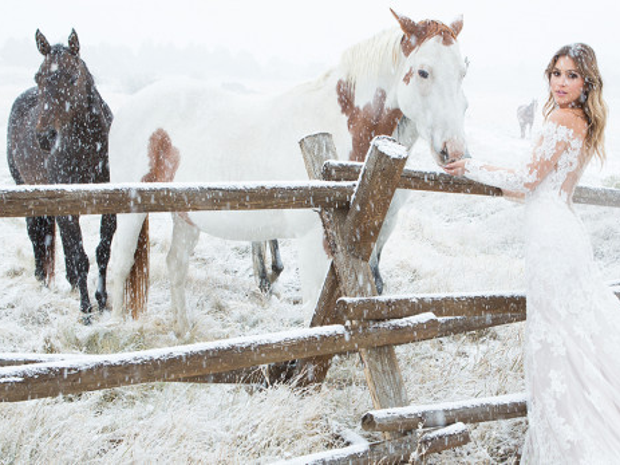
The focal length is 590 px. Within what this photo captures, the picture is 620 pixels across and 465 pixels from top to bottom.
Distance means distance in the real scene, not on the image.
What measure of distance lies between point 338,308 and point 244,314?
2883 millimetres

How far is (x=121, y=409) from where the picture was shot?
10.3 ft

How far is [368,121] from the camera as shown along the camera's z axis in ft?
12.3

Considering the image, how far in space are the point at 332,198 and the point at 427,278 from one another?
398 centimetres

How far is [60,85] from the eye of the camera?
513 centimetres

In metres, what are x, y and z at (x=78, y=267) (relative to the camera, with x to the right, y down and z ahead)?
(-1.98, 0.30, 5.40)

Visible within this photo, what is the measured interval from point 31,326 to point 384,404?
3400 mm

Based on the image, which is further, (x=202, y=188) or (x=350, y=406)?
(x=350, y=406)

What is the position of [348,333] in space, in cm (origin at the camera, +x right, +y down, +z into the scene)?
(16, 41, 240)

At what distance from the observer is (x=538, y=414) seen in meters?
2.28

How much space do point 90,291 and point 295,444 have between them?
4030 millimetres

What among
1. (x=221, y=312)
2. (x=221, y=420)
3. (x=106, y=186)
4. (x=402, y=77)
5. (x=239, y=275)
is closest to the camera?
(x=106, y=186)

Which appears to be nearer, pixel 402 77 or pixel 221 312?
pixel 402 77

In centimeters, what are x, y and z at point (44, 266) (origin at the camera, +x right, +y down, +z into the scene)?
(-254, 33, 612)

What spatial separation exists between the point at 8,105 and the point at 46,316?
71.9ft

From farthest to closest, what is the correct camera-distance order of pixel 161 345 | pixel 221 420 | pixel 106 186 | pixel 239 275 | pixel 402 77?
pixel 239 275 → pixel 161 345 → pixel 402 77 → pixel 221 420 → pixel 106 186

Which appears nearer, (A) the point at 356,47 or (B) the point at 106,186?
(B) the point at 106,186

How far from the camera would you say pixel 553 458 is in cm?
219

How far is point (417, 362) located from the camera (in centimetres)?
371

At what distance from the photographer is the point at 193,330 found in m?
4.53

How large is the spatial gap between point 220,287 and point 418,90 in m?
3.46

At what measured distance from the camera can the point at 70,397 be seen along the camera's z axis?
332cm

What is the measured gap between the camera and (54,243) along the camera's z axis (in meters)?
6.05
